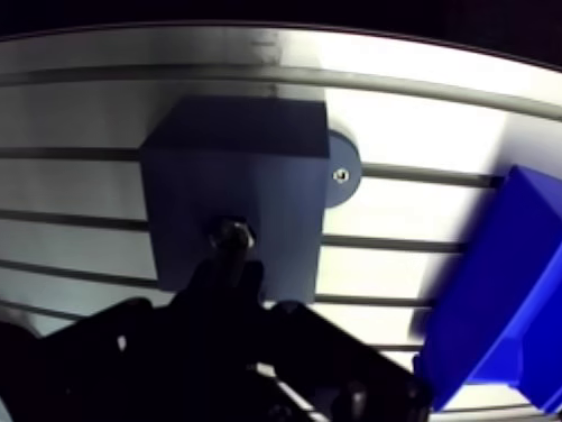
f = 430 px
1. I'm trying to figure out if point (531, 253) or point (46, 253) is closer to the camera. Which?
Comparing point (531, 253) with point (46, 253), the nearer to the camera is point (531, 253).
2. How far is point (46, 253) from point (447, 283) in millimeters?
Taking depth into account, point (46, 253) and point (447, 283) are 290 mm apart.
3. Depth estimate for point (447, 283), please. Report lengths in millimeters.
The camera sees point (447, 283) at a depth of 275 mm.
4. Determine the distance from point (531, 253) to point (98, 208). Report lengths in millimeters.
Point (98, 208) lies at a distance from point (531, 253) of about 255 mm.
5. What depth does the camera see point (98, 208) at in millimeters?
The distance from the camera to point (98, 208) is 261 mm.
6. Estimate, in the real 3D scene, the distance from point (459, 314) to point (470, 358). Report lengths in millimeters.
Taking depth into account, point (459, 314) and point (470, 358) are 36 mm apart.
